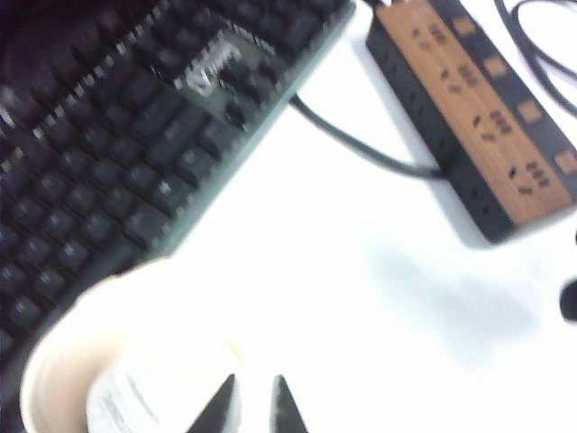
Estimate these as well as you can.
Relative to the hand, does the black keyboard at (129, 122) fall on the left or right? left
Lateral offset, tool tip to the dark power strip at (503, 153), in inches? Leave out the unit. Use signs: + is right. 5.5
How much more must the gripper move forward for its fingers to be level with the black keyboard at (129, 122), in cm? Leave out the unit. 18.8
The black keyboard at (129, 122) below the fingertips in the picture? no
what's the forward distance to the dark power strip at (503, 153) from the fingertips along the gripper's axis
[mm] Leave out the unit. 184
